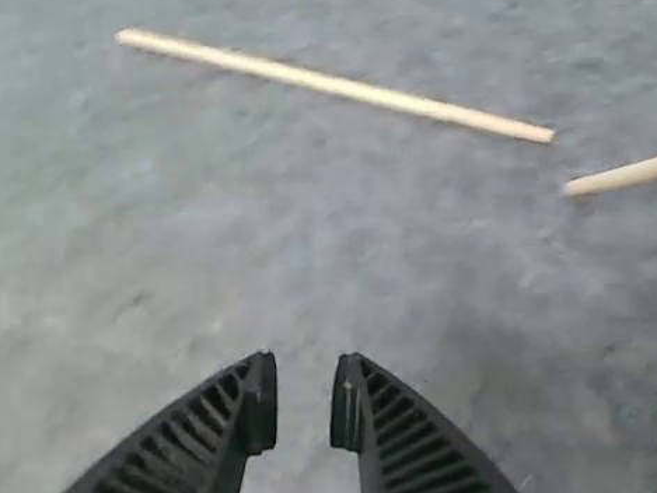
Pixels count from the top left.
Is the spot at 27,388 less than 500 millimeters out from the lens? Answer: yes
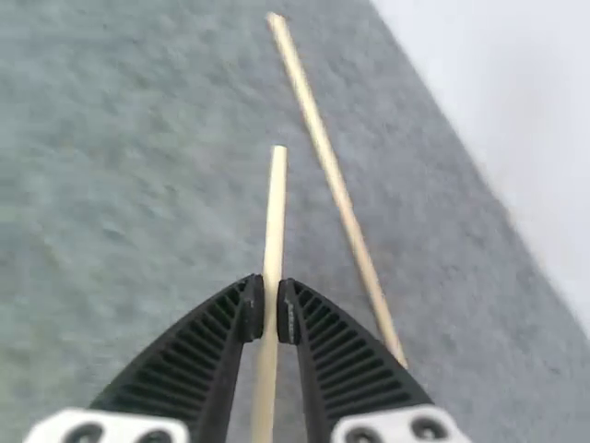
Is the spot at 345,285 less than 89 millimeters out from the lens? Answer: no
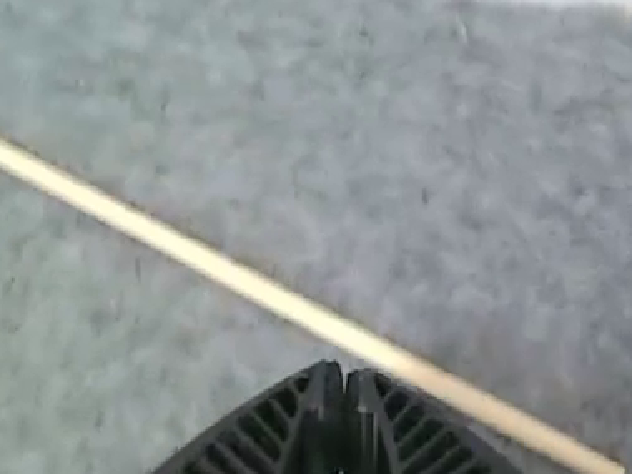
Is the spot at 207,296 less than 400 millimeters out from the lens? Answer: yes
